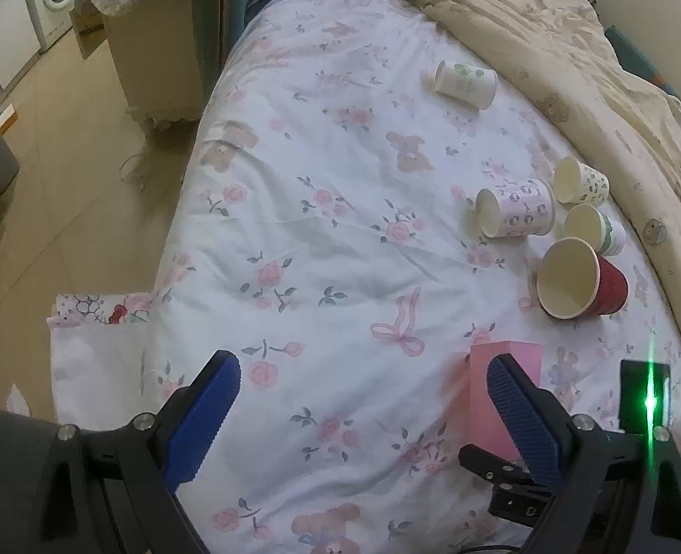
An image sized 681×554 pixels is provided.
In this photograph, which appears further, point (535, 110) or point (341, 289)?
point (535, 110)

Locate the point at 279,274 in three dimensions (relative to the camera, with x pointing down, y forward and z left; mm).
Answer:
(-2, 253, 49)

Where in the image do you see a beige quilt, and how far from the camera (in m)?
[591, 67], 0.514 m

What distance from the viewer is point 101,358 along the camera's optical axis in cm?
43.4

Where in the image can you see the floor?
(78, 194)

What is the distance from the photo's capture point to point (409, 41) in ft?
1.413

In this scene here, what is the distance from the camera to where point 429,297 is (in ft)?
0.896

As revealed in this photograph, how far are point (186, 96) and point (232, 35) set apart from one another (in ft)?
1.330

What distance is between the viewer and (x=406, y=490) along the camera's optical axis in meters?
0.201

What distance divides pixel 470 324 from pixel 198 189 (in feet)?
0.911

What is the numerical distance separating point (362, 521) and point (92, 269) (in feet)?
2.919

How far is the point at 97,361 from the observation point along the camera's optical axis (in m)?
0.429

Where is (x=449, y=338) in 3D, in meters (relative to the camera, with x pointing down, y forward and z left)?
(0.054, 0.261, -0.095)

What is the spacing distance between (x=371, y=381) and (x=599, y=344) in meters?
0.304

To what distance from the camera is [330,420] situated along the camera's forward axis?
0.694 ft

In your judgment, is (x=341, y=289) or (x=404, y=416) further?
(x=341, y=289)

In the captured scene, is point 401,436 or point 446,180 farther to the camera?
point 446,180

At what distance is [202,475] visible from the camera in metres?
0.164

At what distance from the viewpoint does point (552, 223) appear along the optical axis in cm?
27.8
